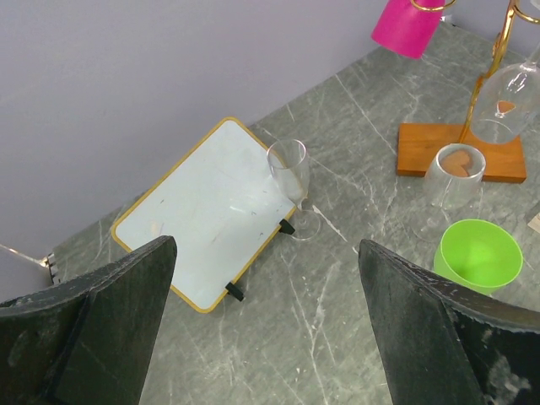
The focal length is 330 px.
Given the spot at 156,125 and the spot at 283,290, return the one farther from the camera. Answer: the spot at 156,125
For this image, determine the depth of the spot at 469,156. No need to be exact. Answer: about 434 mm
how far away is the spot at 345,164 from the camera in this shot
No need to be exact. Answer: about 676 mm
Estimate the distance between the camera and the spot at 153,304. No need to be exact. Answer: about 123 mm
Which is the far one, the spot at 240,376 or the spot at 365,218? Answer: the spot at 365,218
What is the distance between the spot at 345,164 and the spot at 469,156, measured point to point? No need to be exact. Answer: about 266 mm
